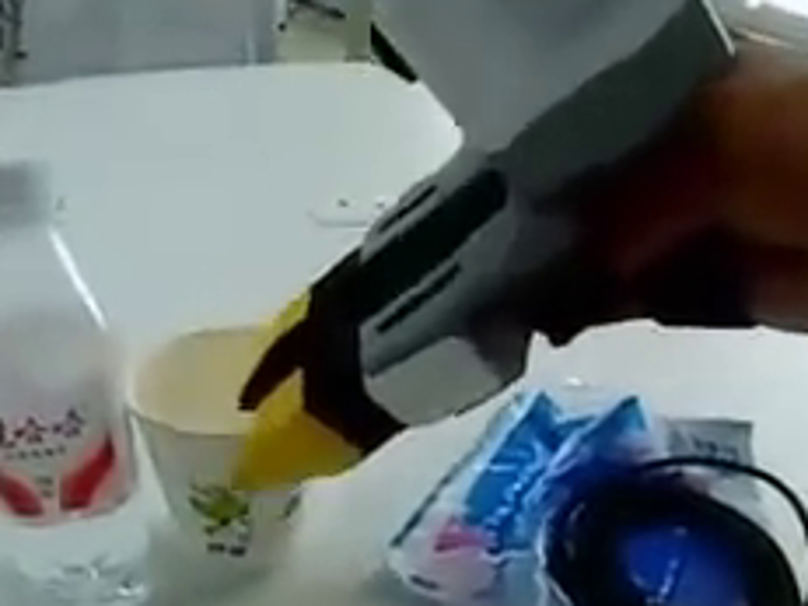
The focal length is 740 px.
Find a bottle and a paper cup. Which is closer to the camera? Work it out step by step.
Bottle: at (29, 341), depth ~ 18.4 cm
Paper cup: at (208, 439), depth ~ 23.1 cm
Compare the depths: 18.4 < 23.1
Closer: bottle
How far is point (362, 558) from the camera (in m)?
0.292
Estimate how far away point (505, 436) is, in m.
0.327
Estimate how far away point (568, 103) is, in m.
0.149
